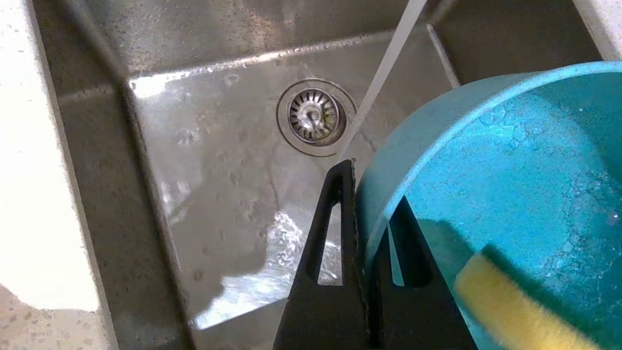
Query: What's the depth to the surface at (220, 36)?
A. 12 centimeters B. 46 centimeters C. 29 centimeters D. 18 centimeters
Result: B
Query: which of the surface at (40, 12) and the surface at (208, 284) does the camera see from farther away
A. the surface at (208, 284) B. the surface at (40, 12)
Result: A
Query: Which one is more in the foreground, the surface at (202, 4) or the surface at (0, 138)?
A. the surface at (0, 138) B. the surface at (202, 4)
Result: A
Query: How far away does the surface at (247, 99) sit from the point where this was shot?
A. 51 centimeters B. 100 centimeters
Result: A
